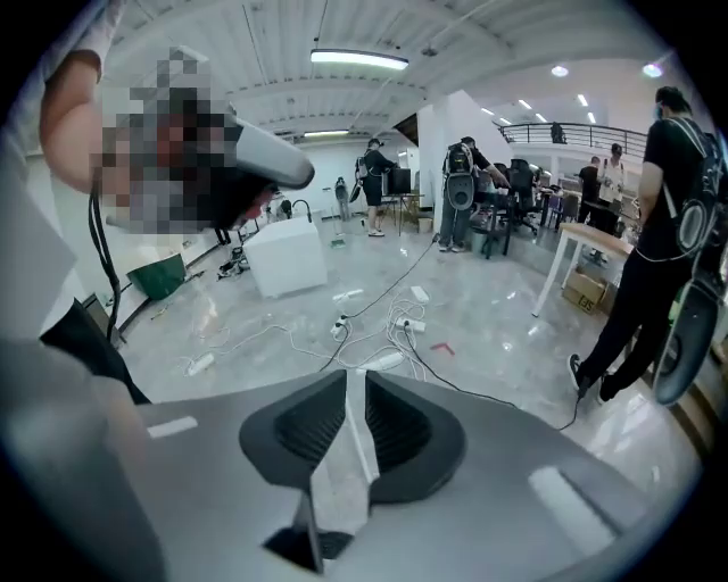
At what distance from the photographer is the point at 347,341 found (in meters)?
1.131

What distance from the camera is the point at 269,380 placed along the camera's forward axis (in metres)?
0.888

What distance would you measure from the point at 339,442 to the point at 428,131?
4.914 meters

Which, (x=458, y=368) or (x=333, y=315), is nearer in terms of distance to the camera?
(x=458, y=368)

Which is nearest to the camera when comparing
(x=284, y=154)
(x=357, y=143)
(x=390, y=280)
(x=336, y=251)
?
(x=284, y=154)

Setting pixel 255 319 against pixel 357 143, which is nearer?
pixel 255 319

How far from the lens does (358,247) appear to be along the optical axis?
9.342ft

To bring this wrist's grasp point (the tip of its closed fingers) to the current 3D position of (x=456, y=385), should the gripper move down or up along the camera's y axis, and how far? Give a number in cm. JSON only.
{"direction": "down", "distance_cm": 48.3}

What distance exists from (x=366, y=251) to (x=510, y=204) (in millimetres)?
2171

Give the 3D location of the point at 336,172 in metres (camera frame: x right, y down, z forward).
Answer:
(-0.804, -3.804, 5.111)

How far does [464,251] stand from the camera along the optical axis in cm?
234.2

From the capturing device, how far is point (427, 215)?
3.855m

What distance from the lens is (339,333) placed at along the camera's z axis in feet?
3.958

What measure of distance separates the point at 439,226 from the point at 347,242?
1.825 metres

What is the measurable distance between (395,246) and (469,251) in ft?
3.845

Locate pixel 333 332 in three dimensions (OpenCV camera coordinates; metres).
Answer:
(-0.190, 0.334, 1.203)

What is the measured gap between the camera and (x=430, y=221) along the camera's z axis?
3306 mm

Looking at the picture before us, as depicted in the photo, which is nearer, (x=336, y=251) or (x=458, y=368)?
(x=458, y=368)

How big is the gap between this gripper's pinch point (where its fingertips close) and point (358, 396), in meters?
0.862

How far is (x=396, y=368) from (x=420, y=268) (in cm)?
135.8

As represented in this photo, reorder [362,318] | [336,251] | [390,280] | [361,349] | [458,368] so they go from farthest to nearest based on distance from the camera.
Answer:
1. [336,251]
2. [390,280]
3. [362,318]
4. [361,349]
5. [458,368]

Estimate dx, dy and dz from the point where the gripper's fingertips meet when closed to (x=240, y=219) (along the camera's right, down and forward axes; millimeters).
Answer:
(-104, -115, 29)

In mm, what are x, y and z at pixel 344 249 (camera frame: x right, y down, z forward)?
(-269, -608, 2815)

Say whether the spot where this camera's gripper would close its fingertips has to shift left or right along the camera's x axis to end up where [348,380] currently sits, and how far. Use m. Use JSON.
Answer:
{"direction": "left", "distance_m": 0.057}

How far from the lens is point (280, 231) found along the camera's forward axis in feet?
5.664

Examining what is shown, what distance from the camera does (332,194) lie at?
5.483 metres

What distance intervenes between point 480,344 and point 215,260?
4.808m
